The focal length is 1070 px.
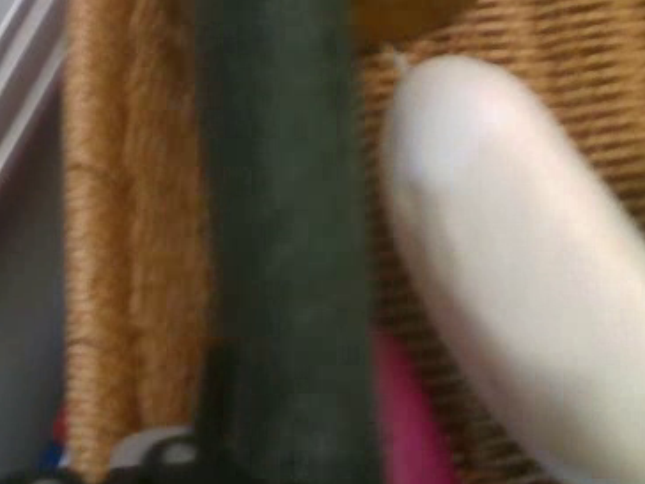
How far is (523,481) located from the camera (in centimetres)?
28.7

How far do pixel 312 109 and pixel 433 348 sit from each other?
123mm

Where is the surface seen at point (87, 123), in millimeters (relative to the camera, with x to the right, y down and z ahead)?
(-63, -32, 282)

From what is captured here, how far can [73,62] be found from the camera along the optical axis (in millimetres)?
287

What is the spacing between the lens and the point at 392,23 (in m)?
0.320

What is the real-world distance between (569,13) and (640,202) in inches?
2.51

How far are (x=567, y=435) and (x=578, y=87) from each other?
117mm

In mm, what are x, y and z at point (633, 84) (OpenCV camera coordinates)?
(89, -46, 316)

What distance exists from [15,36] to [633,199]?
212mm

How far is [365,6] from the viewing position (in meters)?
0.309

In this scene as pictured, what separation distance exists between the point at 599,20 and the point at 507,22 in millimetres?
27

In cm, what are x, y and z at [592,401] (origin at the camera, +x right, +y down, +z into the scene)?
(5.8, 3.5, 24.1)

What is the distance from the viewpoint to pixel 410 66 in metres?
0.325

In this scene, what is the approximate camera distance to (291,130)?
0.194 meters

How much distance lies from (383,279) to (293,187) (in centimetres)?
12.5

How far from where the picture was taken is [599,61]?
32.0 centimetres

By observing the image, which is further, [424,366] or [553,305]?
[424,366]

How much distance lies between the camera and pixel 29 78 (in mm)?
367

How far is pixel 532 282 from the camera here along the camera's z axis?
249 mm
